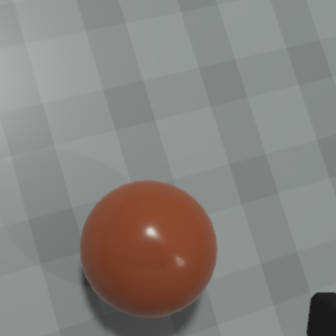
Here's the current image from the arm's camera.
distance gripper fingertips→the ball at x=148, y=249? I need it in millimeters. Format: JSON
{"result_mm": 28}
